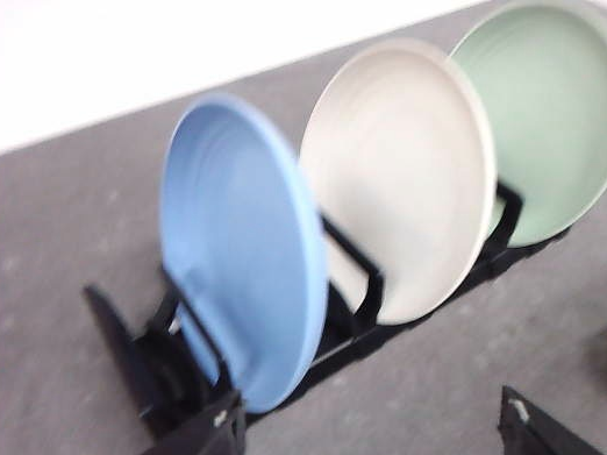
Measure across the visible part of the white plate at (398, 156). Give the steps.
Actual span ≈ 19.1 cm
Edge pixels: (352, 59), (463, 277)
Apparent span = √((463 − 352)² + (277 − 59)²) = 245 px
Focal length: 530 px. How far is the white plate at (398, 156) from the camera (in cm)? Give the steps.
Depth = focal length × actual span ÷ apparent span = 530 × 19.1 ÷ 245 = 41.3 cm
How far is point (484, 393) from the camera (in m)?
0.41
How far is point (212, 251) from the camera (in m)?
0.42
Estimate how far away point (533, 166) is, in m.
0.48
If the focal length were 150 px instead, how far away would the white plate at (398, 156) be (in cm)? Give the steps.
Depth = focal length × actual span ÷ apparent span = 150 × 19.1 ÷ 245 = 11.7 cm
